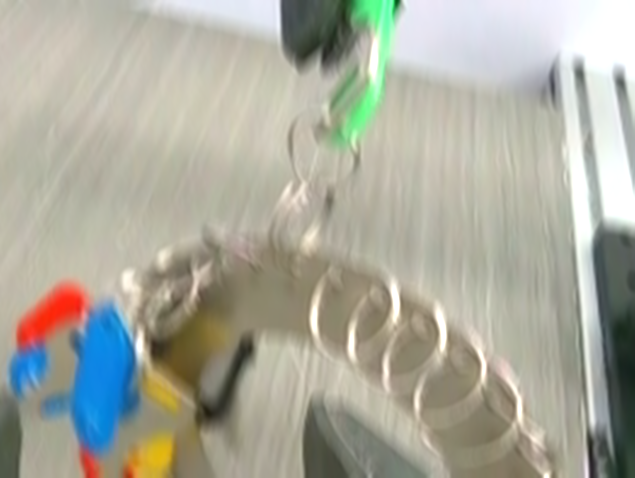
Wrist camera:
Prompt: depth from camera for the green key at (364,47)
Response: 201 mm.

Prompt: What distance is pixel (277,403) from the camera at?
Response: 426 mm.

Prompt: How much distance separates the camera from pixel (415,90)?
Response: 674 mm.

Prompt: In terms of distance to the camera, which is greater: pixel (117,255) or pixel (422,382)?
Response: Pixel (117,255).

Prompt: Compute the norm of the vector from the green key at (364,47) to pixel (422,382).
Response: 74 mm.

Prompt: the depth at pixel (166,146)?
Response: 561 mm.

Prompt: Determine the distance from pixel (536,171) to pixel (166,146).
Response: 234 mm.

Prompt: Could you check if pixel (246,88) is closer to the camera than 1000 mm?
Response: Yep.

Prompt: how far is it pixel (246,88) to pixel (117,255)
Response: 193 mm.

